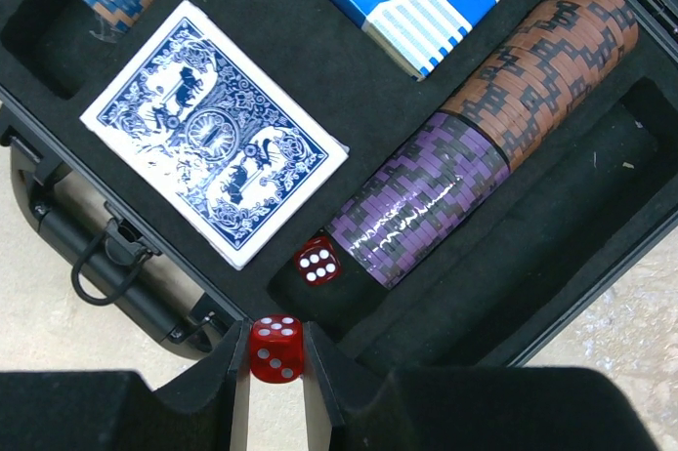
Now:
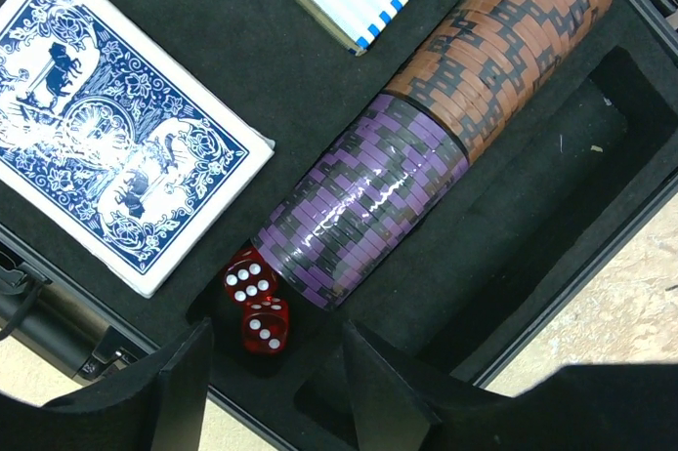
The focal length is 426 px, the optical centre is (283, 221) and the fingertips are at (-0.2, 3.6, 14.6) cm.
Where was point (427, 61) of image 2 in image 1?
[477, 87]
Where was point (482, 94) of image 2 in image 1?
[522, 114]
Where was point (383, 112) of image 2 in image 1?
[439, 127]
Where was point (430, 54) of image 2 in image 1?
[479, 81]
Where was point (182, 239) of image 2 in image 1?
[270, 223]
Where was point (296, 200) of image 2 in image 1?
[364, 195]
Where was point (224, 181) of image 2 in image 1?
[307, 177]
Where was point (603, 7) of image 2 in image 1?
[629, 45]
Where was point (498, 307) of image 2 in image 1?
[533, 300]
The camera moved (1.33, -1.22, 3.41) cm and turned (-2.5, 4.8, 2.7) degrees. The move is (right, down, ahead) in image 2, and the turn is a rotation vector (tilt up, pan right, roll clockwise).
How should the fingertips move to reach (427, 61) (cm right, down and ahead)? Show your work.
Same point in image 1: (477, 87)
Lens distortion: small
Corrected for the turn = (477, 87) rotated by (2.5, -4.8, -2.7) degrees = (431, 63)
Disparity in x = 431 − 427 = 4 px, too small to triangulate
Depth ≈ 13.3 cm
Right of the camera = (x − centre x) × depth ÷ focal length = (427 − 283) × 13.3 ÷ 426 = 4.5 cm
Down from the camera = (y − centre y) × depth ÷ focal length = (61 − 221) × 13.3 ÷ 426 = -5.0 cm
From the fingertips = (right, down, depth) − fingertips = (4.5, -5.0, 13.3) − (-0.2, 3.6, 14.6) = (4.7, -8.6, -1.3) cm
Is that point where the fingertips would close? no
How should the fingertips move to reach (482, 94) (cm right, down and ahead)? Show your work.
Same point in image 1: (522, 114)
Lens distortion: small
Corrected for the turn = (522, 114) rotated by (2.5, -4.8, -2.7) degrees = (474, 89)
Disparity in x = 474 − 482 = -8 px, too small to triangulate
Depth ≈ 12.8 cm
Right of the camera = (x − centre x) × depth ÷ focal length = (482 − 283) × 12.8 ÷ 426 = 6.0 cm
Down from the camera = (y − centre y) × depth ÷ focal length = (94 − 221) × 12.8 ÷ 426 = -3.8 cm
From the fingertips = (right, down, depth) − fingertips = (6.0, -3.8, 12.8) − (-0.2, 3.6, 14.6) = (6.2, -7.4, -1.8) cm
Is that point where the fingertips would close? no
